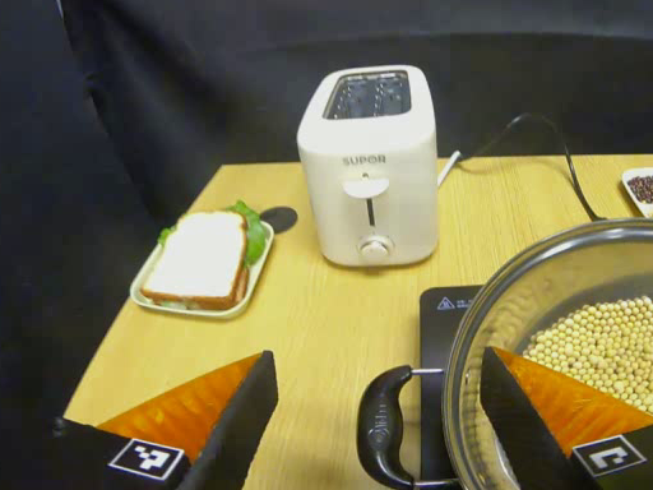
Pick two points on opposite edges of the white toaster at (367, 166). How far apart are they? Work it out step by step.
Real size ≈ 11.4 cm
Edges: (304, 170), (436, 162)
Apparent size = √((436 - 304)² + (170 - 162)²) = 132 px
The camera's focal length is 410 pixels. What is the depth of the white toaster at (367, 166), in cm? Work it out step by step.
Depth = focal length × real size / apparent size = 410 × 11.4 / 132 = 35.4 cm
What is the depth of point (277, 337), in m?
0.338
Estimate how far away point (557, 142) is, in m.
0.664
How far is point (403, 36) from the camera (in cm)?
57.9
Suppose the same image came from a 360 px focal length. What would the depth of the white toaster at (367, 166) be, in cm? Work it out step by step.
Depth = focal length × real size / apparent size = 360 × 11.4 / 132 = 31.1 cm
